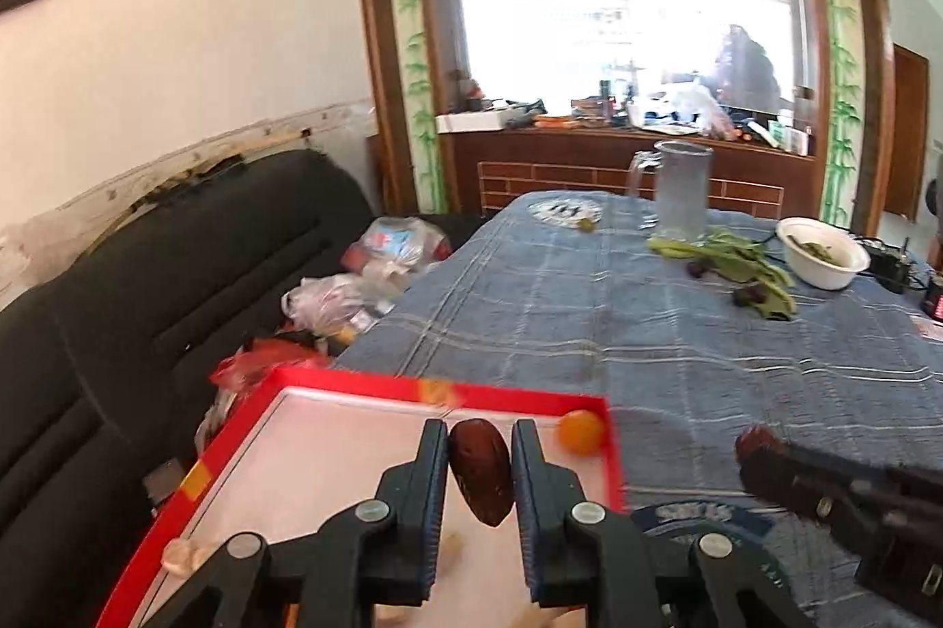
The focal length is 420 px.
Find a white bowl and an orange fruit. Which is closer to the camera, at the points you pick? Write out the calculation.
White bowl: at (823, 262), depth ≈ 38.5 cm
Orange fruit: at (580, 433), depth ≈ 25.6 cm
Comparison: 25.6 < 38.5
Closer to the camera: orange fruit
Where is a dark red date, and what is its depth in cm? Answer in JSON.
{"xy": [479, 470], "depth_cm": 11.2}
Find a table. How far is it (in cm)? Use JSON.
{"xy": [720, 356], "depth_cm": 33.6}
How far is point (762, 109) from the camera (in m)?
0.96
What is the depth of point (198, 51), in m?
0.81
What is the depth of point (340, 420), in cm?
29.9
